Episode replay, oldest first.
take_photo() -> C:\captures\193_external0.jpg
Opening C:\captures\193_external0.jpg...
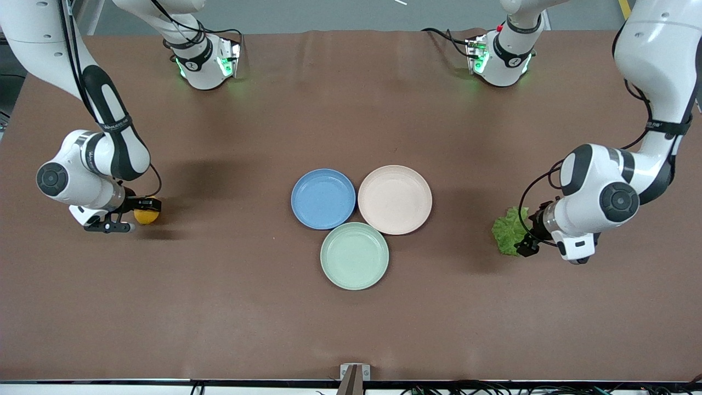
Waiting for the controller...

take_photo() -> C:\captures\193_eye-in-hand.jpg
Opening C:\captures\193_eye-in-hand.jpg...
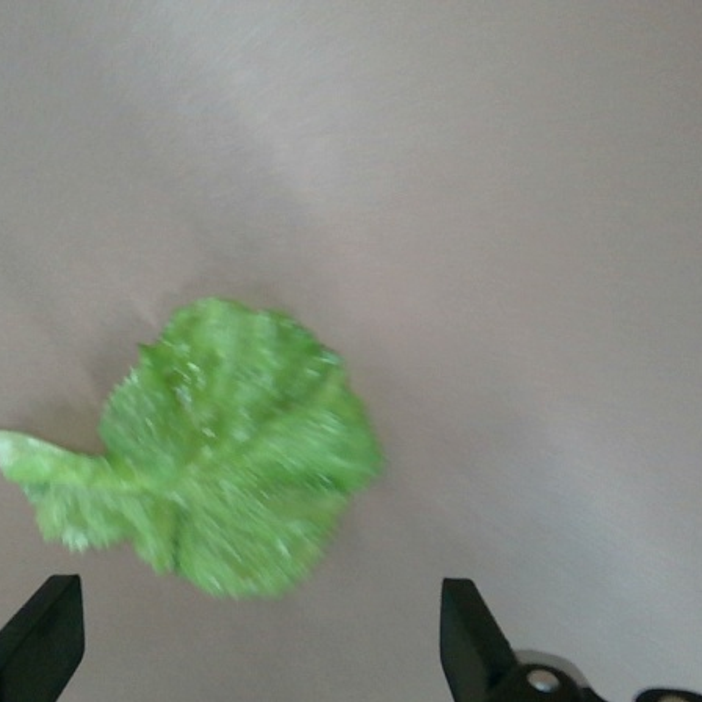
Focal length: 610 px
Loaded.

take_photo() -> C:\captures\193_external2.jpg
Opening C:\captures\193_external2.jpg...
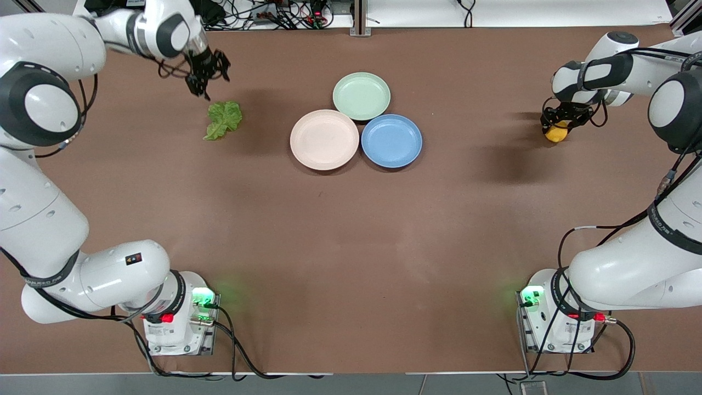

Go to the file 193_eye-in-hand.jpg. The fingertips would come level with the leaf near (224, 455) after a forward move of 99 mm.
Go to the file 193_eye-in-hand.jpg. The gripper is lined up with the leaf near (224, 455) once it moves 22 mm to the left and 23 mm up.
